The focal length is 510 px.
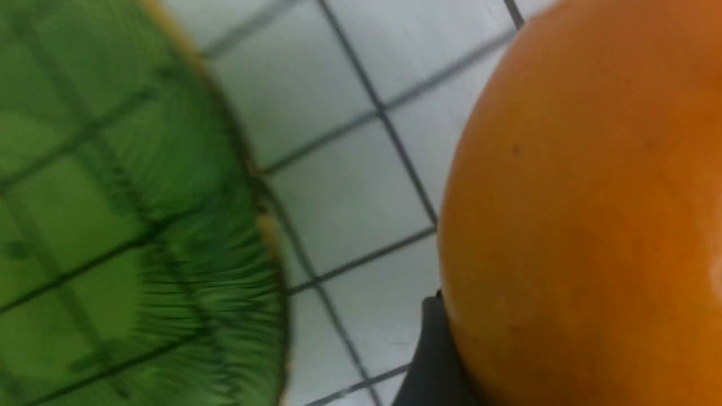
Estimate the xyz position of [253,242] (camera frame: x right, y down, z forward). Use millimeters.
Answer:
(-44, 11, 190)

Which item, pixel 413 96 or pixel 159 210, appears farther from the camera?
pixel 159 210

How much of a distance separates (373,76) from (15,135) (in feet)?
0.49

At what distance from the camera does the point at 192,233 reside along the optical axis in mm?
196

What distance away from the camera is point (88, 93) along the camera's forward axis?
7.66 inches

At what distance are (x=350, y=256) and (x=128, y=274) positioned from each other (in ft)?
0.30

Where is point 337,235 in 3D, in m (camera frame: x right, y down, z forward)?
(-0.012, 0.009, 0.184)

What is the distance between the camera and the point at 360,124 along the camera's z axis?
174mm

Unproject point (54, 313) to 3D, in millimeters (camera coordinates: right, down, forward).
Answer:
(-135, 43, 218)

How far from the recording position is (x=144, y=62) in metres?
0.18

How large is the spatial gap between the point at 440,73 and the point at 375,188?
44 mm

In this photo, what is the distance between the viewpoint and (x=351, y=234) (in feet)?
0.60

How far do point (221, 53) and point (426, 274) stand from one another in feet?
0.35

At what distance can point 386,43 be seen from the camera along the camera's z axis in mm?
166

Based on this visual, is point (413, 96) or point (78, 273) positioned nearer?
point (413, 96)

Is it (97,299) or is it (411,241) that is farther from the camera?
(97,299)

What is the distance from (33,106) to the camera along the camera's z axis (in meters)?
0.20

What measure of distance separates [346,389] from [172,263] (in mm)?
83

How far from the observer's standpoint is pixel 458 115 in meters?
0.17

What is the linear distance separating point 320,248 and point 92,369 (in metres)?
0.12

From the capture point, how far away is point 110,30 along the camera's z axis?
0.18 m
